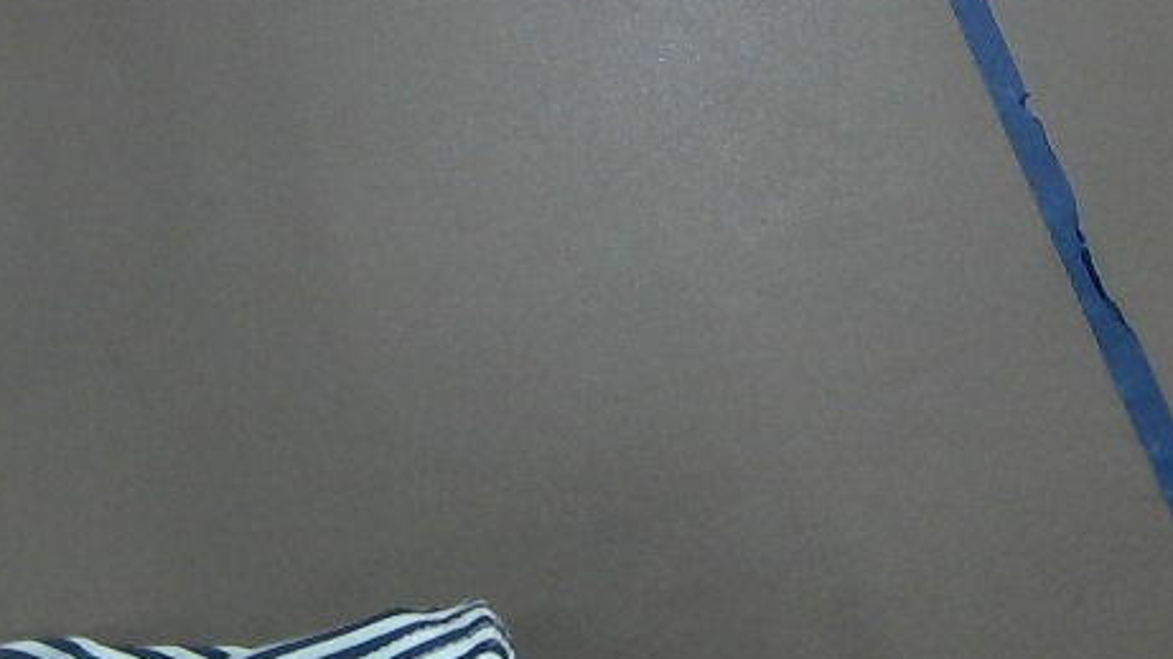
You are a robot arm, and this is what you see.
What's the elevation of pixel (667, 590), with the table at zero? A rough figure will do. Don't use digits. Zero inches
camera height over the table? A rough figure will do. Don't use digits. Twelve inches
